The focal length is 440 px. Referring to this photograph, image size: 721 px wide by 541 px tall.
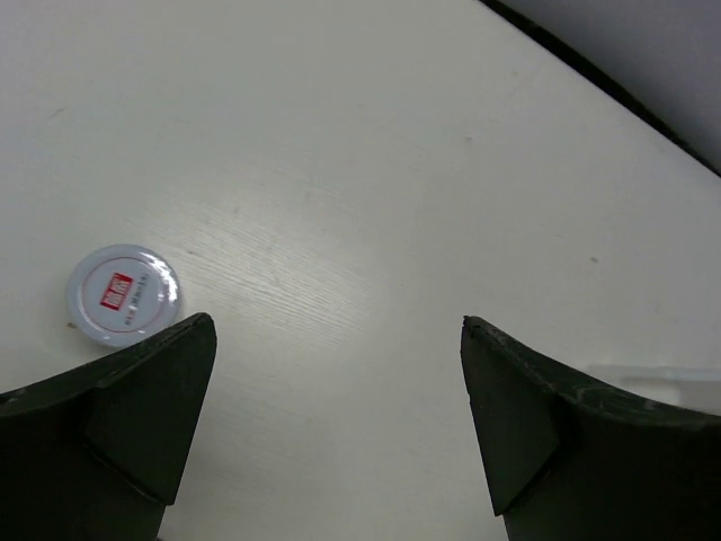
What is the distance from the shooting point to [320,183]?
0.408m

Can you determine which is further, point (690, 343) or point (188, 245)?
point (690, 343)

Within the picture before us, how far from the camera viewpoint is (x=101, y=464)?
86 millimetres

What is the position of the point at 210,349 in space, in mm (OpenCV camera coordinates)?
(-47, 25, 145)

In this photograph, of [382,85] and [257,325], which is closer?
[257,325]

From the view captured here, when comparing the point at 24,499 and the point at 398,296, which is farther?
the point at 398,296

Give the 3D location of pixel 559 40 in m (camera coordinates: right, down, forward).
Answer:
(0.266, -0.301, 0.560)

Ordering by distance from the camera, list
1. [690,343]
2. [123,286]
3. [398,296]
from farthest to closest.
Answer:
[690,343] → [398,296] → [123,286]

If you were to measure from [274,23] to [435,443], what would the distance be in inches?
16.63

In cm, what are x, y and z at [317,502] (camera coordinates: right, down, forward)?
(-2.9, 19.1, 36.9)

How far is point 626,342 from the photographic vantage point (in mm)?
512

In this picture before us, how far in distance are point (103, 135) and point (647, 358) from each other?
613 millimetres

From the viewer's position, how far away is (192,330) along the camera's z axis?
0.425ft

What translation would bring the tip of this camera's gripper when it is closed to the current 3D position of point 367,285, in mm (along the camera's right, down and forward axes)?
(20, -7, 261)

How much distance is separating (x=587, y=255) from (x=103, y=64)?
1.709 feet

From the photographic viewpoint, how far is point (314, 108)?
1.364 ft

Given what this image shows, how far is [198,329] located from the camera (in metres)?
0.135

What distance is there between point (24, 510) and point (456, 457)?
1.327 feet

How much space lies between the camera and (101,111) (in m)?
0.352

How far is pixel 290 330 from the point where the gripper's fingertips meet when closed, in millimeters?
238

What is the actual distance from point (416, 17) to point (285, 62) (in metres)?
0.162

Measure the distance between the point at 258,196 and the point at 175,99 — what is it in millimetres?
107

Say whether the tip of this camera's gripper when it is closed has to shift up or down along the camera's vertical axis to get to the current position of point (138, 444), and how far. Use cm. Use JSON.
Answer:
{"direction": "down", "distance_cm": 2.1}

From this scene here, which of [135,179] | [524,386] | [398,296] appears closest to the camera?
[524,386]

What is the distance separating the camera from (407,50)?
460mm

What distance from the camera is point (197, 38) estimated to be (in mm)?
386

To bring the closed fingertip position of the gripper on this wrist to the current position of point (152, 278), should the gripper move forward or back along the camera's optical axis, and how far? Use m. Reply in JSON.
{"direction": "forward", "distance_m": 0.113}
